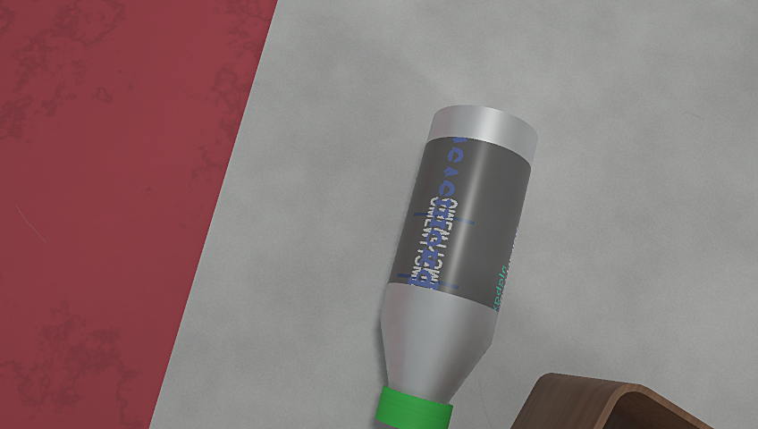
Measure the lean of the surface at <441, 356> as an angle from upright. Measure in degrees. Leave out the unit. 65
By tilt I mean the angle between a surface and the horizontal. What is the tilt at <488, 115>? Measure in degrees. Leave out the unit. 5
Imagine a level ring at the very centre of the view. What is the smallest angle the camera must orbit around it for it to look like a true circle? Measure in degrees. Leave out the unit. 13
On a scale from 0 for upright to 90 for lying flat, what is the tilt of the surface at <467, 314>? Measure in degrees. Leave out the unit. 67
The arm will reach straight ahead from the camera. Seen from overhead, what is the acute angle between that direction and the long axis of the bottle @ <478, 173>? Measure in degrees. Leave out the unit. 16
